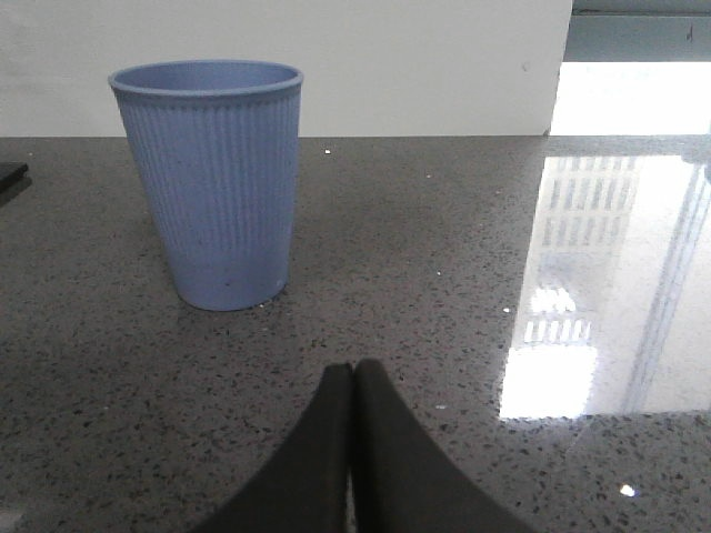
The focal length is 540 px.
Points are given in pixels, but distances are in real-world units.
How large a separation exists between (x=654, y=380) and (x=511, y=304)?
0.072m

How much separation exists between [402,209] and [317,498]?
333mm

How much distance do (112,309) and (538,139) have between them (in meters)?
0.422

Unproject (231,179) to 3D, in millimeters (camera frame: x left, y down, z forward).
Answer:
(53, -32, 227)

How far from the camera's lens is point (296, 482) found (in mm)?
67

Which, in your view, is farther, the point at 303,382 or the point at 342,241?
the point at 342,241

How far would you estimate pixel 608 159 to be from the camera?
47.8 cm

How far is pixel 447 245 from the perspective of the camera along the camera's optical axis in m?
0.337

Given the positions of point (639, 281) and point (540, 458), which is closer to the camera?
point (540, 458)

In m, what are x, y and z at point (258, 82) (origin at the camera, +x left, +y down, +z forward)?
(0.051, -0.086, 0.273)

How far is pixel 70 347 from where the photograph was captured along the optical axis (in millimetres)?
242

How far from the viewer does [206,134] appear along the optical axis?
0.703 feet

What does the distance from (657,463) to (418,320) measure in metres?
0.113

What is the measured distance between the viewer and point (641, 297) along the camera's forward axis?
0.939 ft

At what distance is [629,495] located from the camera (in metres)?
0.176

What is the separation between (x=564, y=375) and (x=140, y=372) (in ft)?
0.580

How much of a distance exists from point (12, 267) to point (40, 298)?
4.6 centimetres

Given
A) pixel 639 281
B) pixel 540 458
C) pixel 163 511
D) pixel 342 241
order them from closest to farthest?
pixel 163 511 → pixel 540 458 → pixel 639 281 → pixel 342 241

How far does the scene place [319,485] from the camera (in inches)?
2.59

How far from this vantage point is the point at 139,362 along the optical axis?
0.232 meters

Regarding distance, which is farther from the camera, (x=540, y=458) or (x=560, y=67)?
(x=560, y=67)

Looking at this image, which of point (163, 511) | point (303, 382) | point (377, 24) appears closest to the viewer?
point (163, 511)

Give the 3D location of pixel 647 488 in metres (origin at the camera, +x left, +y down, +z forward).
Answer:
(-0.094, 0.076, 0.179)
